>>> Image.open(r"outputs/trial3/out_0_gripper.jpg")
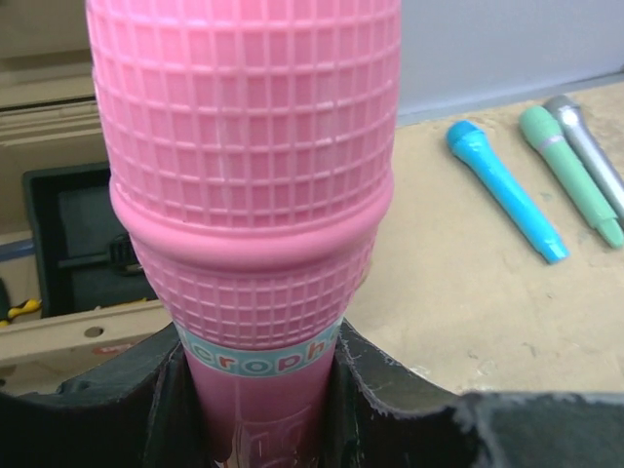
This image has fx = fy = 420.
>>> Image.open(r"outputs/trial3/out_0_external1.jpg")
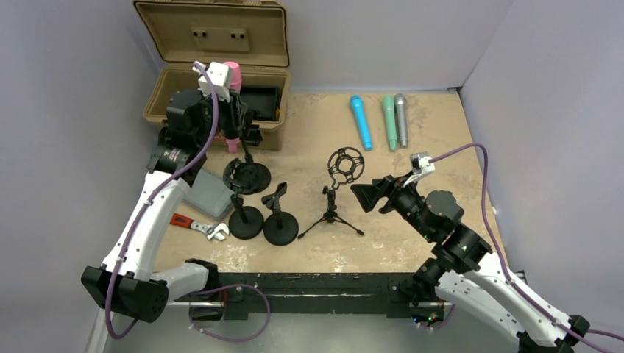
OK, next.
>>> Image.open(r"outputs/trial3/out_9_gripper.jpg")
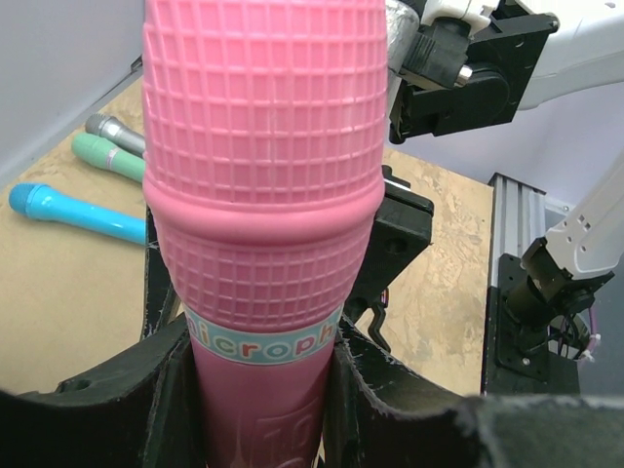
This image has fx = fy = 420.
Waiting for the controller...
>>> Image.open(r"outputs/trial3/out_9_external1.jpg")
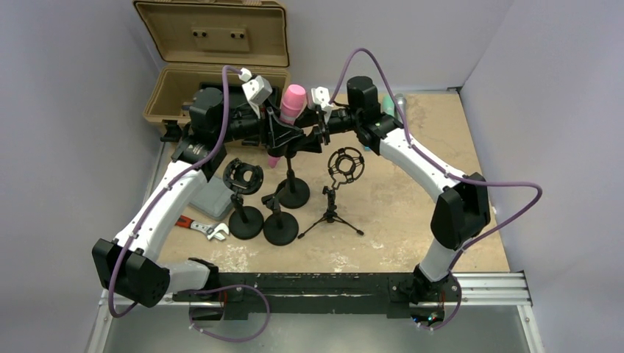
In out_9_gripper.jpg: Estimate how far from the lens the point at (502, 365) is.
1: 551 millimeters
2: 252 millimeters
1: 551 millimeters

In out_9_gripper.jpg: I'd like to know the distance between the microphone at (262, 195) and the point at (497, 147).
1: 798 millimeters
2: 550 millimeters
1: 798 millimeters

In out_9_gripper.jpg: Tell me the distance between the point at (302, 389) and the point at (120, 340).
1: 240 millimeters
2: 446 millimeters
2: 446 millimeters

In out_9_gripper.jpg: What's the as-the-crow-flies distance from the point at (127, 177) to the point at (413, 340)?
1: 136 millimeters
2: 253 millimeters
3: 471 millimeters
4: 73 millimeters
3: 471 millimeters

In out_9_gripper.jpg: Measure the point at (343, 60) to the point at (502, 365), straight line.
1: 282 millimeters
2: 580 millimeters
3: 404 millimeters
2: 580 millimeters

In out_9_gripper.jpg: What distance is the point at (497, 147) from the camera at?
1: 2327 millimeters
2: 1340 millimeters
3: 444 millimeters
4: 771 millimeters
4: 771 millimeters

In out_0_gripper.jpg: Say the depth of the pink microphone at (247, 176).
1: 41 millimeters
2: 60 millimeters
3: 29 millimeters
2: 60 millimeters

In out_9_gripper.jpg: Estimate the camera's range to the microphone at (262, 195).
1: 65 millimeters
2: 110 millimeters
1: 65 millimeters

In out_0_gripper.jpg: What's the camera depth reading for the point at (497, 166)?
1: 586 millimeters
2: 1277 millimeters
1: 586 millimeters

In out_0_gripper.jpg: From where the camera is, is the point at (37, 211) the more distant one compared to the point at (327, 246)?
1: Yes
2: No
1: Yes

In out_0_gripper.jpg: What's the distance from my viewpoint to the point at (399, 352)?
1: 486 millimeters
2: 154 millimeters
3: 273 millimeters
1: 486 millimeters

